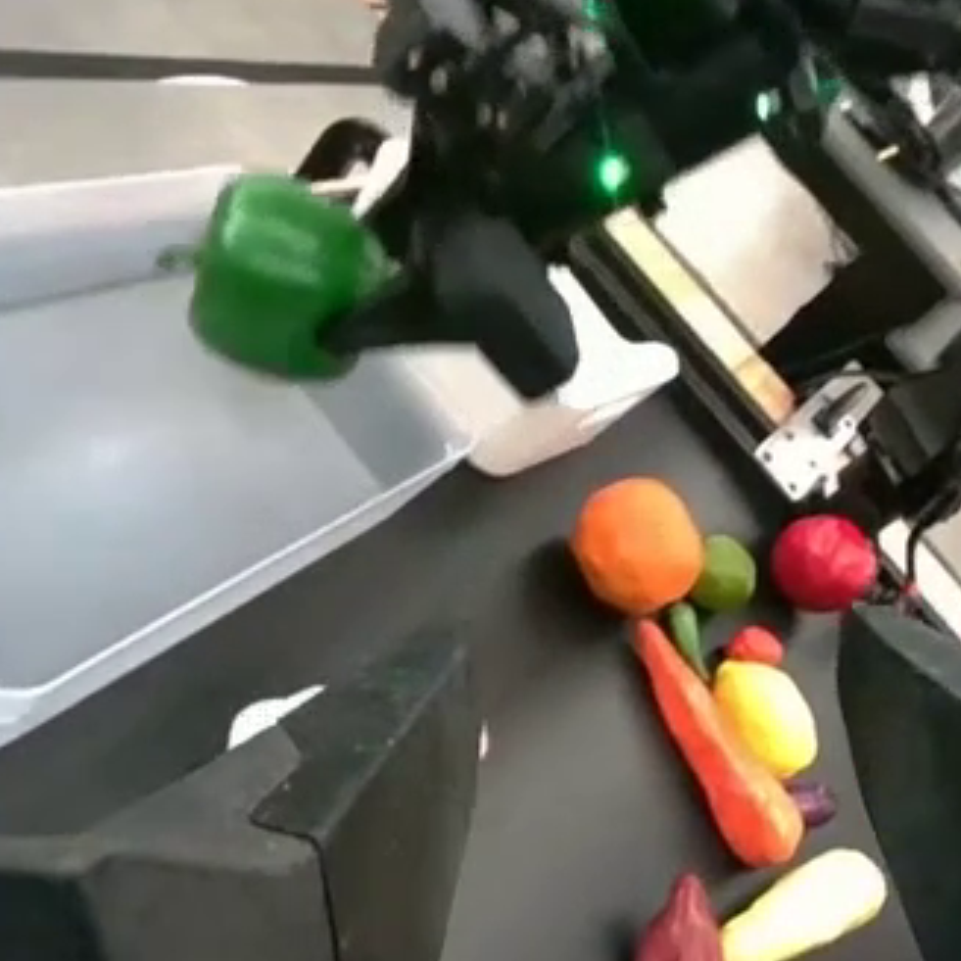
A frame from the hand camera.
Looking at this photo, which side of the green pepper near (292, 263) holds the red pepper near (677, 953), right or left? -> right
If the photo were rotated 90 degrees clockwise, which would be further right: the green pepper near (292, 263) or the red pepper near (677, 953)? -> the green pepper
Suppose the image is cut in two down the middle and only the left piece is saved. Is the red pepper near (677, 953) in the saved piece? -> no
Looking from the bottom of the picture upward, is the green pepper near (292, 263) seen later than the red pepper near (677, 953)? -> yes
